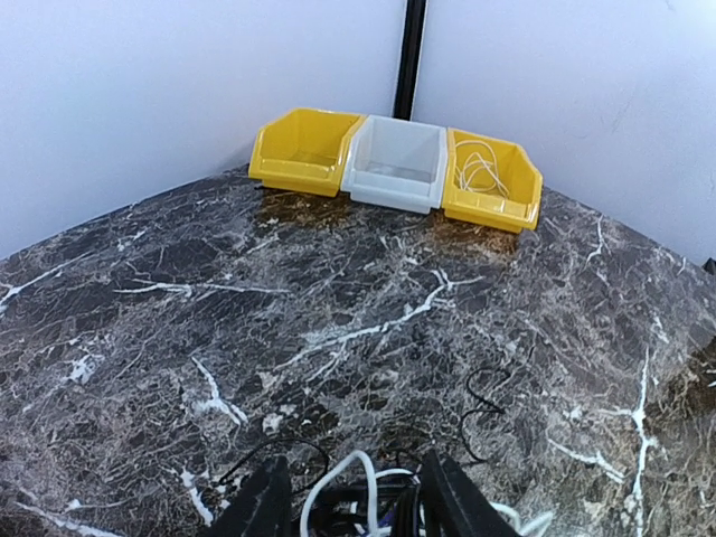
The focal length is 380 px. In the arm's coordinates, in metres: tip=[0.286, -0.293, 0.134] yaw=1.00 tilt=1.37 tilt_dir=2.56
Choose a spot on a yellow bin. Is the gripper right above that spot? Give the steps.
Yellow bin: pixel (302, 168)
Where the gripper would land: below the image
Error right in the image: about -0.057 m
Error up in the image: about 0.402 m
Image right, in the arm's axes = (cos(yaw), sin(yaw)) = (cos(1.00), sin(1.00)) = (0.540, 0.841)
Image up, in the arm's axes = (-sin(yaw), cos(yaw)) = (-0.841, 0.540)
Move = error right * image right + error up * image up = -0.057 * (0.540, 0.841) + 0.402 * (-0.841, 0.540) = (-0.369, 0.169) m
Target = tip + move = (0.286, -0.293) + (-0.369, 0.169) = (-0.083, -0.124) m
Distance to move = sqrt((-0.369)^2 + 0.169^2) = 0.406 m
Lined up (within 0.02 m)? 0.406 >= 0.02, so no
